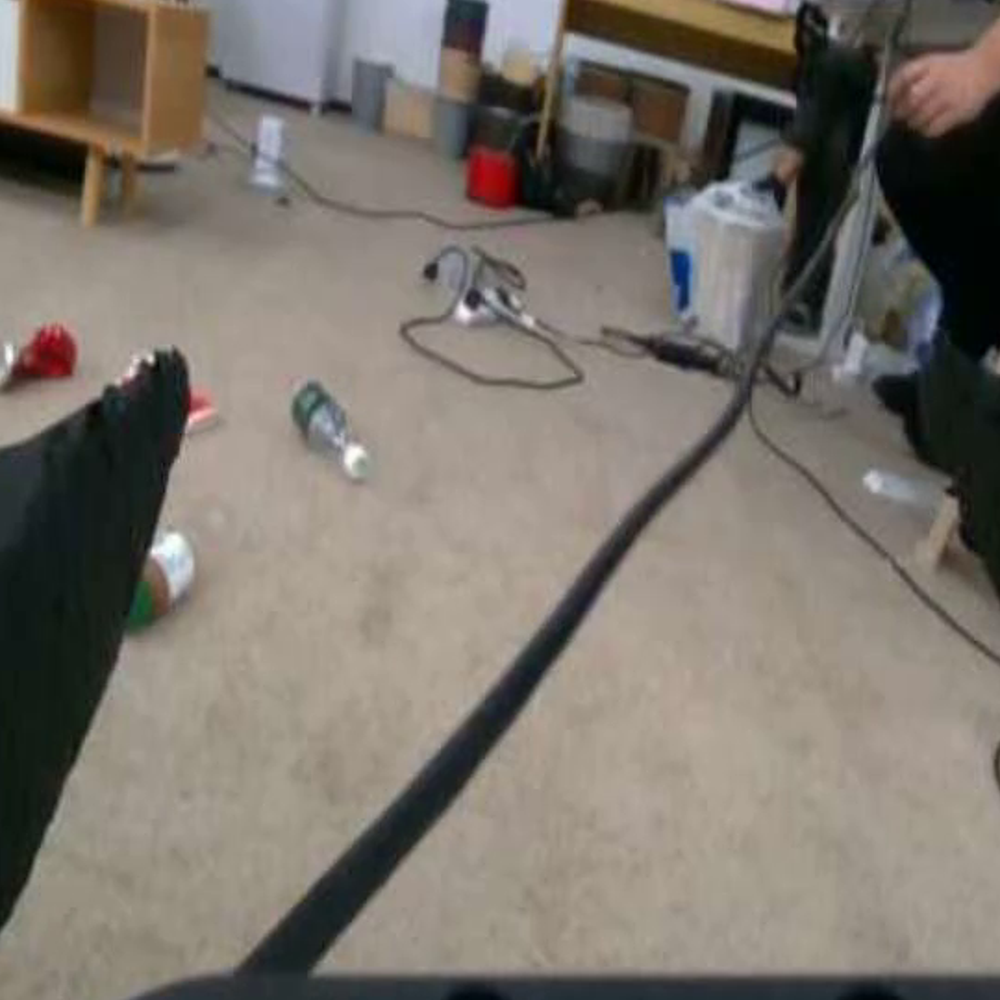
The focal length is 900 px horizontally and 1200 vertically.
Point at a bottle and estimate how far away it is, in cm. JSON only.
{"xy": [321, 423], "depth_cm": 127.5}
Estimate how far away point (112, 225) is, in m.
2.08
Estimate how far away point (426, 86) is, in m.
4.88
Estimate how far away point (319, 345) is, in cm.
169.9
